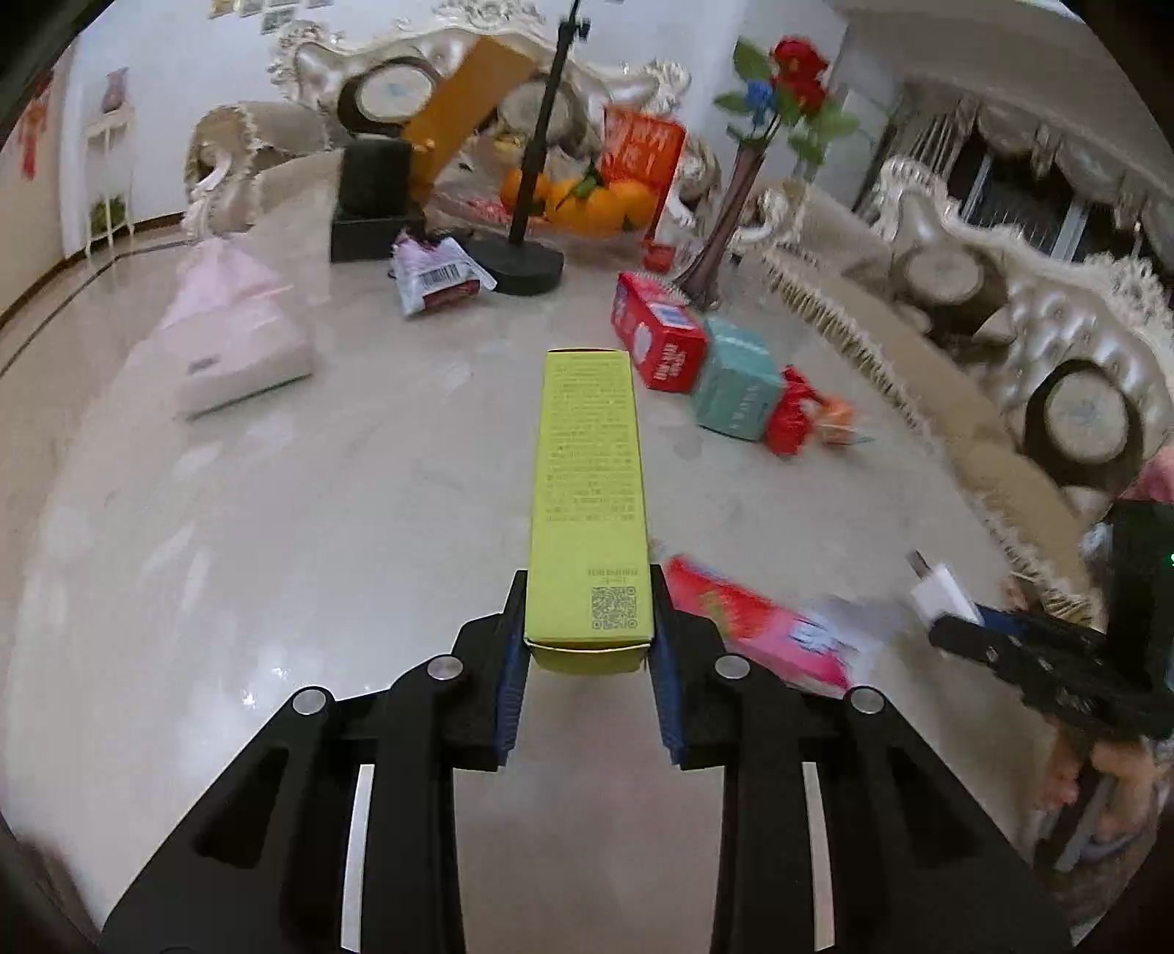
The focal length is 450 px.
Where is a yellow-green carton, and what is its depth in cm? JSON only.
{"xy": [591, 498], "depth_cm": 11.0}
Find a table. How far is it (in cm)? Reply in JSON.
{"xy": [294, 528], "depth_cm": 16.1}
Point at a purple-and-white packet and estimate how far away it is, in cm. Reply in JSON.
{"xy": [437, 274], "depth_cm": 30.4}
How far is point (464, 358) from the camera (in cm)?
28.0
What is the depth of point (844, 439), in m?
0.313
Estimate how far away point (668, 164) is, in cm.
50.1
